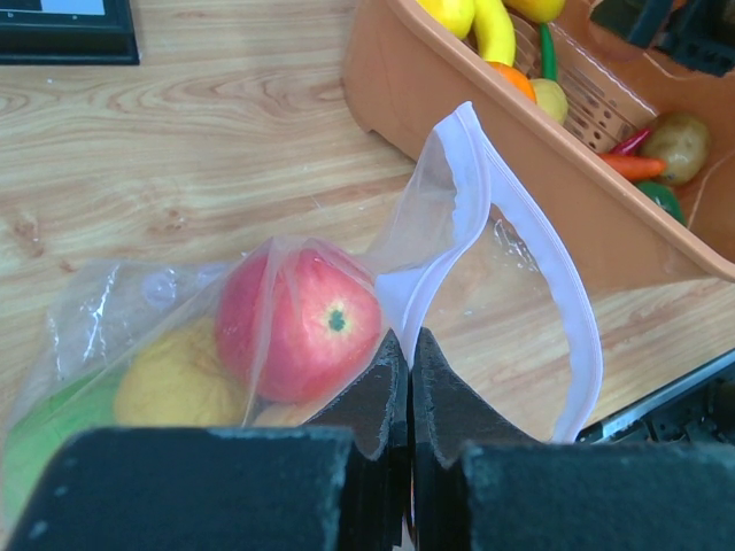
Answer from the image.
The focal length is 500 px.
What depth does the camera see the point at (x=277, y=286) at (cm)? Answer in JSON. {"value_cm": 24}
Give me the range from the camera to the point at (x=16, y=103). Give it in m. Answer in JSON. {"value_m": 0.37}
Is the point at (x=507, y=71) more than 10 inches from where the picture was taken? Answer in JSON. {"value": true}
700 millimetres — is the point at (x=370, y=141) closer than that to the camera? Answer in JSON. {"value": true}
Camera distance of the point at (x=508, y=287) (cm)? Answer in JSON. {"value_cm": 45}
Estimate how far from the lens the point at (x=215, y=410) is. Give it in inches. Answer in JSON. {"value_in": 10}
